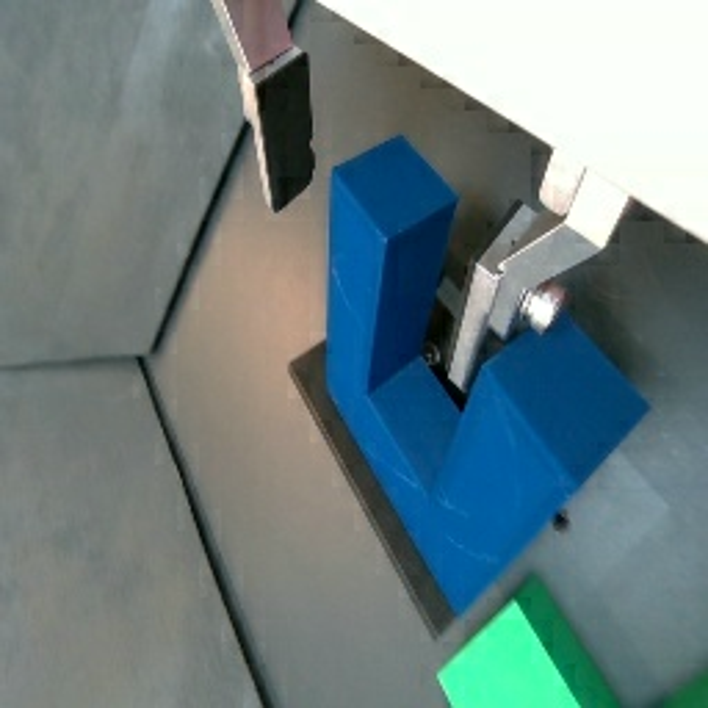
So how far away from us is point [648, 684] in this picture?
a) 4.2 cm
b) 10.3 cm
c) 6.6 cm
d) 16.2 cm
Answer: d) 16.2 cm
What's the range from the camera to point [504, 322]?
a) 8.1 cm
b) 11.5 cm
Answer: b) 11.5 cm
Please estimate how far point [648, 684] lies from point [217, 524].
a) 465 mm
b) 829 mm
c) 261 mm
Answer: c) 261 mm
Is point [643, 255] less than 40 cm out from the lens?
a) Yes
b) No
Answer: a) Yes
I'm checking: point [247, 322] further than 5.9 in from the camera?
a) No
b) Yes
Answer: b) Yes
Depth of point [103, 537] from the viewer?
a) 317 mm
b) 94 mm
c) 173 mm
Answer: a) 317 mm
